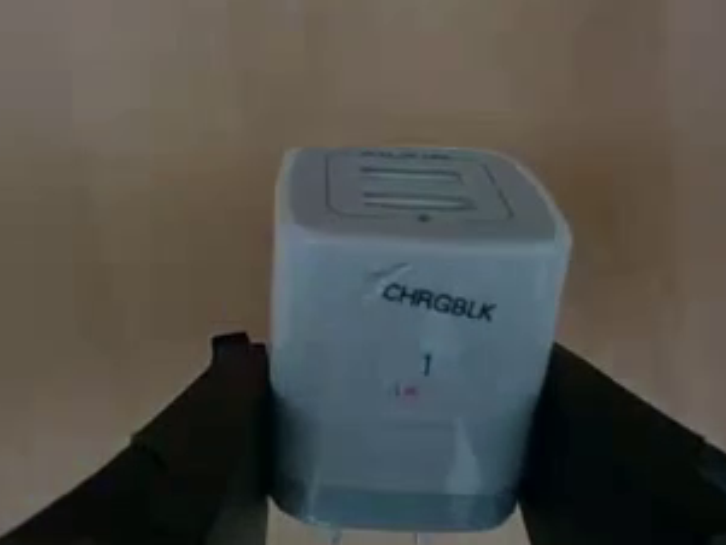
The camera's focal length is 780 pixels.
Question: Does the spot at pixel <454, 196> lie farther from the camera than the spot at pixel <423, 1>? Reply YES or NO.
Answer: NO

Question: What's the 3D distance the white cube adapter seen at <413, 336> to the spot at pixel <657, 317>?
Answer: 7.4 cm

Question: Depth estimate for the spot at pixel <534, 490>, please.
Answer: 9.2 cm

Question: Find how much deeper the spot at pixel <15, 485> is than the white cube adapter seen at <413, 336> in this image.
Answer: 5.6 cm

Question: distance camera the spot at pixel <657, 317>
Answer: 13.9 cm

